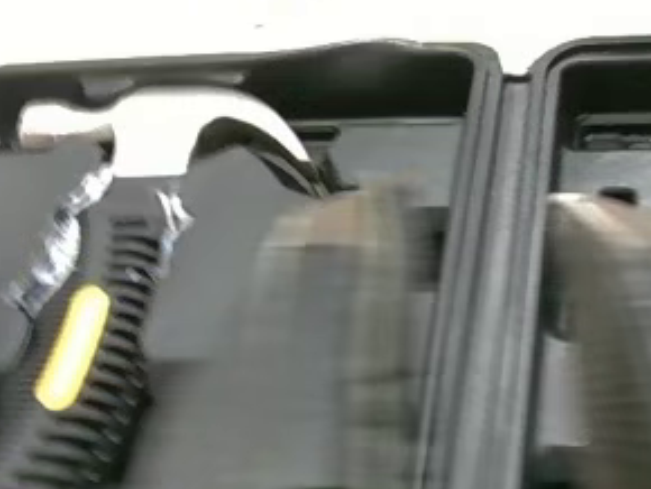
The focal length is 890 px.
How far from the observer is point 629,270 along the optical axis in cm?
7.1

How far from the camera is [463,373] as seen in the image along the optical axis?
0.614 feet

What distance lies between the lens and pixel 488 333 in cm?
19.3

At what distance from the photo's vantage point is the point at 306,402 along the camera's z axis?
6.2 cm

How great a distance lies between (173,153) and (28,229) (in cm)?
4.6

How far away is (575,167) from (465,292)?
6.1 cm

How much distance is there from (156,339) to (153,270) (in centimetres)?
2.3

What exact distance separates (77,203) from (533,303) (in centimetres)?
13.9

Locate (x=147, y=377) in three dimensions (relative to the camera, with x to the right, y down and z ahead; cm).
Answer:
(-4.3, 3.2, 22.0)

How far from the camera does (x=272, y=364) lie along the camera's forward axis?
0.213 ft

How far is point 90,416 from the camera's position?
0.697 feet

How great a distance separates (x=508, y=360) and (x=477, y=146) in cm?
6.8

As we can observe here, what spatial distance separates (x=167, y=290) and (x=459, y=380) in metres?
0.084

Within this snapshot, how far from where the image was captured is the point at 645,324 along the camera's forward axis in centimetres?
6.7

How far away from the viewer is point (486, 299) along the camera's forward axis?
7.84 inches

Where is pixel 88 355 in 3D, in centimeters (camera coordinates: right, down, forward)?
(-5.6, 2.7, 22.1)

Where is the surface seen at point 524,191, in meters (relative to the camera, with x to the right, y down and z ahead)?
(0.050, -0.013, 0.217)

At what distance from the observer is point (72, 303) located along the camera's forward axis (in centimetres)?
23.7
